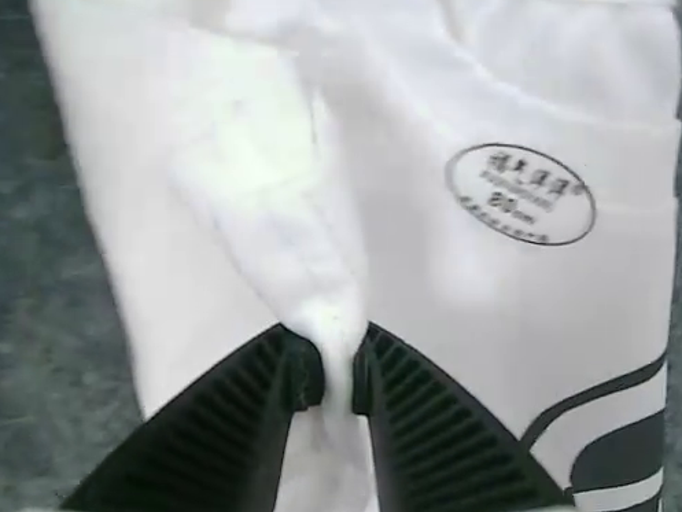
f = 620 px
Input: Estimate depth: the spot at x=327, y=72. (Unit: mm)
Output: Close to 130 mm.
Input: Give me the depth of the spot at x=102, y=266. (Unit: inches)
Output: It's roughly 6.0 in from the lens.
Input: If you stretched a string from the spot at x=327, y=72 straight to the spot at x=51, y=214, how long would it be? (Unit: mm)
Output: My estimate is 72 mm.
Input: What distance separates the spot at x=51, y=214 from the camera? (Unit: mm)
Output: Around 147 mm.
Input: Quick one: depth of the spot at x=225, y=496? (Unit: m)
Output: The spot at x=225, y=496 sits about 0.087 m away.
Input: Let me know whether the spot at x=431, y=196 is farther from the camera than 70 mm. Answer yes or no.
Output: yes
